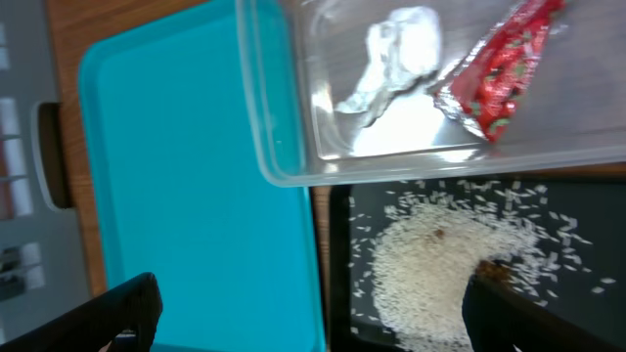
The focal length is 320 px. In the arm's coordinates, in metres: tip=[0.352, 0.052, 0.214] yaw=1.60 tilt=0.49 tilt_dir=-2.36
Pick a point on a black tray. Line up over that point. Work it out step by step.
Black tray: at (590, 199)
Going straight down, the gripper lands at: (391, 196)
Offset right in the image ≈ 0.150 m
Offset up in the image ≈ 0.006 m
Image right, in the arm's axes = (cos(yaw), sin(yaw)) = (cos(1.60), sin(1.60)) = (-0.029, 1.000)
Image up, in the arm's axes = (-sin(yaw), cos(yaw)) = (-1.000, -0.029)
Move = offset right × image right + offset up × image up = 0.150 × (-0.029, 1.000) + 0.006 × (-1.000, -0.029) = (-0.010, 0.150) m
Target = tip + move = (0.352, 0.052) + (-0.010, 0.150) = (0.342, 0.202) m
Distance to move = √((-0.010)² + 0.150²) = 0.150 m
Lined up before moving (within 0.02 m)? 0.150 ≥ 0.02, so no
